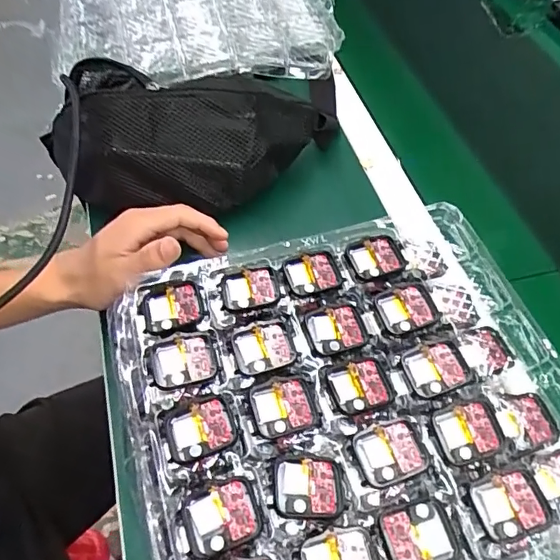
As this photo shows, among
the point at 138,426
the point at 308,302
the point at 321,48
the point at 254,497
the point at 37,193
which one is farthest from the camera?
the point at 37,193

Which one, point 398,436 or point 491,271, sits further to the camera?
point 491,271

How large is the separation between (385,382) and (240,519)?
0.134 meters

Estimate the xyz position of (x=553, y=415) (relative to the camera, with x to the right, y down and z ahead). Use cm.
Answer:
(19.0, 9.4, 35.0)

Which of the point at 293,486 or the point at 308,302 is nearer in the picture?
the point at 293,486

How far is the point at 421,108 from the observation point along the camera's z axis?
2.942 feet

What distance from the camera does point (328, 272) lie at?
399 millimetres

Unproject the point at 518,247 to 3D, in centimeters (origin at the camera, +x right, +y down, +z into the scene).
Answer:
(24.6, -3.4, 52.1)

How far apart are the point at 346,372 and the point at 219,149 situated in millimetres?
239

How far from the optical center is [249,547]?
0.944ft

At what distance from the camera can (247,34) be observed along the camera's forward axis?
596mm

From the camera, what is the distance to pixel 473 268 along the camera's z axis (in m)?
0.408

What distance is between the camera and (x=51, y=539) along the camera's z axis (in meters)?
0.505

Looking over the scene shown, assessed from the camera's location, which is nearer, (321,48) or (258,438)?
(258,438)

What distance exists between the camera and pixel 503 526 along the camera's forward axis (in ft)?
0.985

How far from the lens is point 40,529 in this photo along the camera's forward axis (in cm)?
50.2

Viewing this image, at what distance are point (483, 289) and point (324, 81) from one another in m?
0.329

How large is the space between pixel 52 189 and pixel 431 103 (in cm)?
105.8

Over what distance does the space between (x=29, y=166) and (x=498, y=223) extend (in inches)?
51.11

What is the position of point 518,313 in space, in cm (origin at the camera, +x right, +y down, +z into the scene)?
(18.2, 2.5, 38.6)

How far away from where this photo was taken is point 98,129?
1.482 feet

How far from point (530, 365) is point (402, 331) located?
0.311 feet

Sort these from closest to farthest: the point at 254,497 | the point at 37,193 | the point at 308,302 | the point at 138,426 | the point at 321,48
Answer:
the point at 254,497 → the point at 138,426 → the point at 308,302 → the point at 321,48 → the point at 37,193
